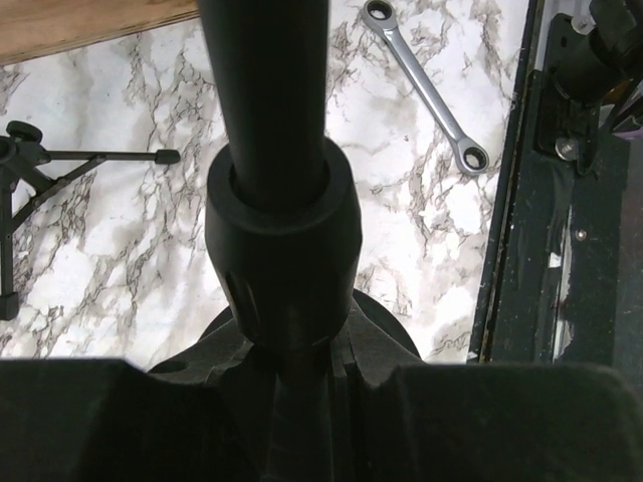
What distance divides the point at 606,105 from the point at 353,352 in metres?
0.528

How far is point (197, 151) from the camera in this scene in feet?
1.227

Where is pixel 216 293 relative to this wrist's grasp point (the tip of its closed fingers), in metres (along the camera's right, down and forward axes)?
(-0.088, 0.023, 0.194)

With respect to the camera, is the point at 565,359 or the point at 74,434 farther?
the point at 565,359

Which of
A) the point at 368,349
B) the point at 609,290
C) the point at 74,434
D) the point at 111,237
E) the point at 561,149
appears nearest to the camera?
the point at 74,434

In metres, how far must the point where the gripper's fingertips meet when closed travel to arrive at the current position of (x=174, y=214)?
0.248

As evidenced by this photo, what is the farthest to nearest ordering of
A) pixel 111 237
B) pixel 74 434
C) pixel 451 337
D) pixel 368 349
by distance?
pixel 451 337 → pixel 111 237 → pixel 368 349 → pixel 74 434

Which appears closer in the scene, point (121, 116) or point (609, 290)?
point (121, 116)

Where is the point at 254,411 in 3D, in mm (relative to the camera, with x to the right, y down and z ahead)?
(-17, 40, 94)

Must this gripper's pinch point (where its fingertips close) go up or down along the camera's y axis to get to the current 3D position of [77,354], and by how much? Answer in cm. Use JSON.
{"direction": "down", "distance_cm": 7.0}

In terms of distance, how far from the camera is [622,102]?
431 mm

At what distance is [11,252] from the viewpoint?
0.308m

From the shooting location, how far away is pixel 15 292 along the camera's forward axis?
1.025 ft

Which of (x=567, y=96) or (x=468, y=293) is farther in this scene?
(x=567, y=96)

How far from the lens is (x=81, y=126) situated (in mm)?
364

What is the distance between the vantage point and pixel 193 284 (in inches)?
13.47

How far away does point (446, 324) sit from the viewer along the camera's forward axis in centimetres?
36.7

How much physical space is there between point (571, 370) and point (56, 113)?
44.8cm

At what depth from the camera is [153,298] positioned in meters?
0.334

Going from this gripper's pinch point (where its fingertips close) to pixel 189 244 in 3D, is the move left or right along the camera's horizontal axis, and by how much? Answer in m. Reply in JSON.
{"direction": "left", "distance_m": 0.114}

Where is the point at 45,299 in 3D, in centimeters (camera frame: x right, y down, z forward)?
(-23.0, 4.5, 32.2)

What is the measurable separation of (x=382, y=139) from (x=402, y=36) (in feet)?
0.449

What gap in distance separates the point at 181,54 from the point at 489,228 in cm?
36.1

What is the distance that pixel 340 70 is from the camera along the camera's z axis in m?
0.421

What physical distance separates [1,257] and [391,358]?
1.137ft

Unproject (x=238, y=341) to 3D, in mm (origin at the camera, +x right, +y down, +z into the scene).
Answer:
(-20, 22, 90)

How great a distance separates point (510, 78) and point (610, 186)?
16.5 centimetres
